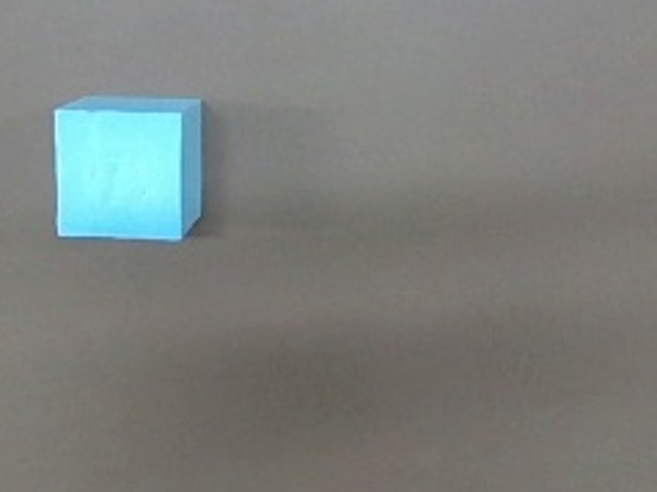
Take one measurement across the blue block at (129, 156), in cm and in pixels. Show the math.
True span ≈ 6.6 cm
Opposite edges: (129, 100), (129, 240)
Span in the image = 240 - 100 = 140 px
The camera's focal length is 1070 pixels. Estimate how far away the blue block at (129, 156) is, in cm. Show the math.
Depth = focal length × true span / span in the image = 1070 × 6.6 / 140 = 50.4 cm
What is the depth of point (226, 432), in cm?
58.4
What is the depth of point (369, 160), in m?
0.556
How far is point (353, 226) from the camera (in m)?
0.562
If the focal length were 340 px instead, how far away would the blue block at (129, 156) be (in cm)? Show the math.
Depth = focal length × true span / span in the image = 340 × 6.6 / 140 = 16.0 cm
